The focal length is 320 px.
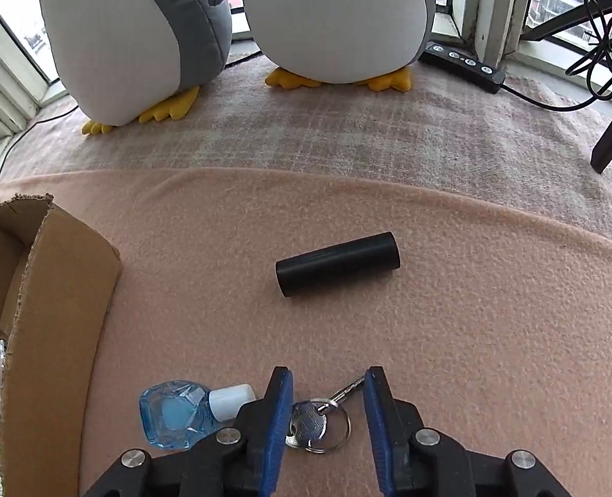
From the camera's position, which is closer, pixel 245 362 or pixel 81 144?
pixel 245 362

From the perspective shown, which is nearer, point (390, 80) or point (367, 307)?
point (367, 307)

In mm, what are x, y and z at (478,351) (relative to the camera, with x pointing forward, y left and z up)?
(116, -73, -42)

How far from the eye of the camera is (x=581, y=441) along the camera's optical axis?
0.273 ft

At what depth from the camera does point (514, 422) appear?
0.098 meters

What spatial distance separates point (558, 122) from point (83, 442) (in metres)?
0.379

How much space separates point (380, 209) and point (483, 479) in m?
0.126

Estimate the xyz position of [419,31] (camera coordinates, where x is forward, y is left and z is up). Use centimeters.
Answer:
(15.9, -6.8, 14.2)

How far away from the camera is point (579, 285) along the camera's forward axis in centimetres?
11.6

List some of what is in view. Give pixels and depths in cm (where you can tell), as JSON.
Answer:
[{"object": "black power strip", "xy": [465, 64], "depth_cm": 19.0}, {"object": "ring", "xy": [318, 423]}, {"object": "black cylinder", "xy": [339, 263], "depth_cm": 13.1}, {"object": "white cap", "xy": [232, 402]}]

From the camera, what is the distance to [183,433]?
113 millimetres

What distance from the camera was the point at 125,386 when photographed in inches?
5.48

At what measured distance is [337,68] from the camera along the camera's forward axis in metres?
0.188

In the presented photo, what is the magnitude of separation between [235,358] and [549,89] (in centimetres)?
29.6

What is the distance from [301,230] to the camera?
15.8 centimetres

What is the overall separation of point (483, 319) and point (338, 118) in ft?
0.480

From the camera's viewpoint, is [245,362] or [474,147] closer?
[245,362]

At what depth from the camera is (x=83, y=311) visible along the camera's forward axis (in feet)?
0.456
